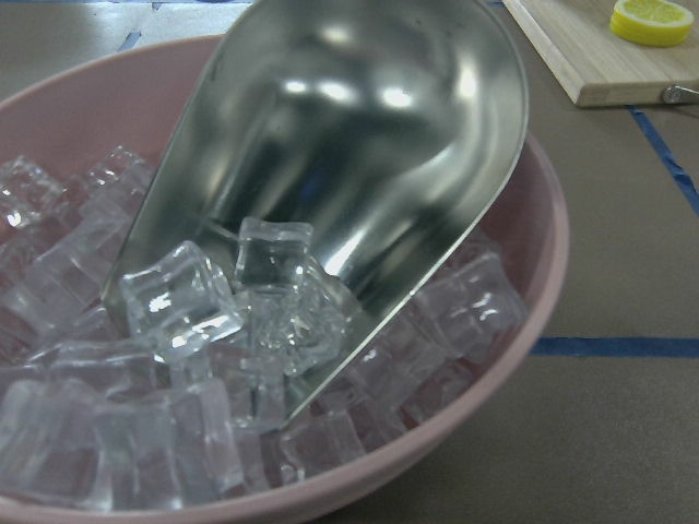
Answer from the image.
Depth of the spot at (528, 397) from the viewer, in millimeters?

The camera is separated from the spot at (528, 397) by 212 mm.

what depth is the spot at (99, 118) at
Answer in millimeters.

The camera sees the spot at (99, 118) at a depth of 215 mm.

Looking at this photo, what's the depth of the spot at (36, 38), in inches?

Seen from the camera, the spot at (36, 38) lies at a depth of 17.5 in.

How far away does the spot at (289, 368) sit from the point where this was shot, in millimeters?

The depth of the spot at (289, 368) is 150 mm.

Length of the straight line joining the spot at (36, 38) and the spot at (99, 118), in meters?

In the real scene, the spot at (36, 38) and the spot at (99, 118) are separated by 0.316 m, point to point.

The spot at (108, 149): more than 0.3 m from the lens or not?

no

